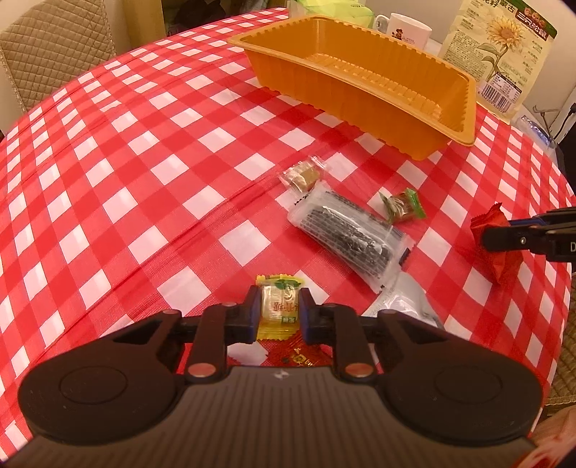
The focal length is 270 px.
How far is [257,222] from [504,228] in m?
0.195

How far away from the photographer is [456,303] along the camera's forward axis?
177 millimetres

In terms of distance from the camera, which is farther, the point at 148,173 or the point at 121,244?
the point at 148,173

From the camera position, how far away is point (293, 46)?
0.324m

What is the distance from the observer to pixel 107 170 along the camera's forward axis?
22.0 centimetres

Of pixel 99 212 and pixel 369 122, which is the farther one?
pixel 369 122

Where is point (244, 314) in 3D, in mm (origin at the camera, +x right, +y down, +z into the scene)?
(-14, 34, 101)

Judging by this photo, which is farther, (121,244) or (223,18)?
(223,18)

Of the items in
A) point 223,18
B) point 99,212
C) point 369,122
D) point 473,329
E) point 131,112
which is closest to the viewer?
point 473,329

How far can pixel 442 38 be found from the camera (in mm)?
786

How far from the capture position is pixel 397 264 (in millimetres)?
175

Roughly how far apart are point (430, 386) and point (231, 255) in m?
0.155

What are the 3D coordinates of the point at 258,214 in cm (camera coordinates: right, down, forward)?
(-1.7, -1.0, 20.4)

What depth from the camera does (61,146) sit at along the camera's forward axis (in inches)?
9.36

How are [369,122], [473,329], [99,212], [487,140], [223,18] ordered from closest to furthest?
[473,329]
[99,212]
[369,122]
[487,140]
[223,18]

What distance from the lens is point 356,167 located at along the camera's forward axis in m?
0.238

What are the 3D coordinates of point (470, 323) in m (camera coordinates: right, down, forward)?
(0.154, 0.078, 0.167)

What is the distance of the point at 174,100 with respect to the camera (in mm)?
281

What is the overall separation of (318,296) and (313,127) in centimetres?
17.3

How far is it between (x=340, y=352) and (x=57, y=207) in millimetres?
273

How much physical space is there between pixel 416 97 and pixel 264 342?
1.226 feet

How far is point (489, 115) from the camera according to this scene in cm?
34.7

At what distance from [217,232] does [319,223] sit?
0.242 feet
